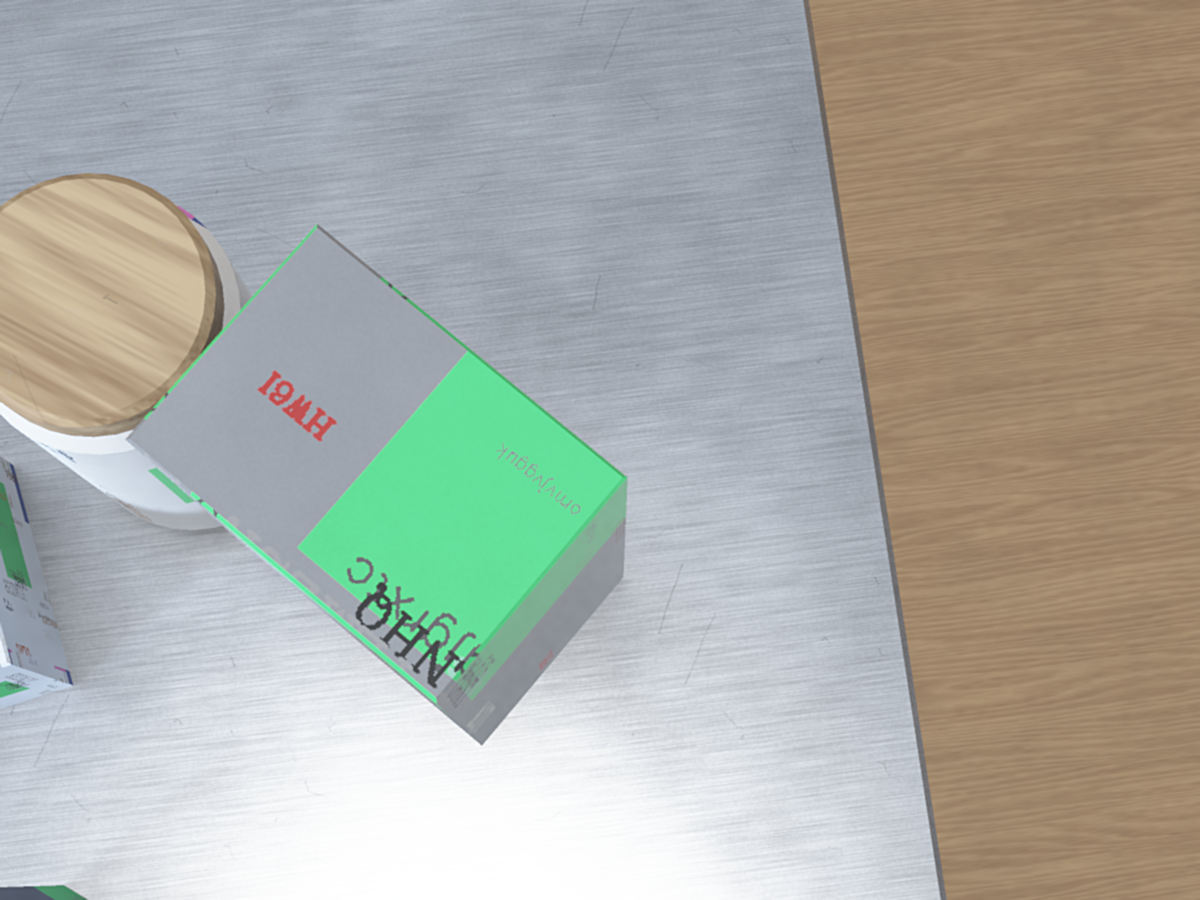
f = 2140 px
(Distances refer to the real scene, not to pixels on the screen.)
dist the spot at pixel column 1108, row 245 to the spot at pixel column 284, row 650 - 832 mm.
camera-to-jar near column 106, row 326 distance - 477 mm.
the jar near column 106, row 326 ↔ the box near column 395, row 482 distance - 80 mm.
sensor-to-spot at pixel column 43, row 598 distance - 595 mm.
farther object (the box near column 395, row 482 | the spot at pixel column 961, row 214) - The spot at pixel column 961, row 214.
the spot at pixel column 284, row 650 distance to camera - 601 mm.
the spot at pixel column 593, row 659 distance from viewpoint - 600 mm.
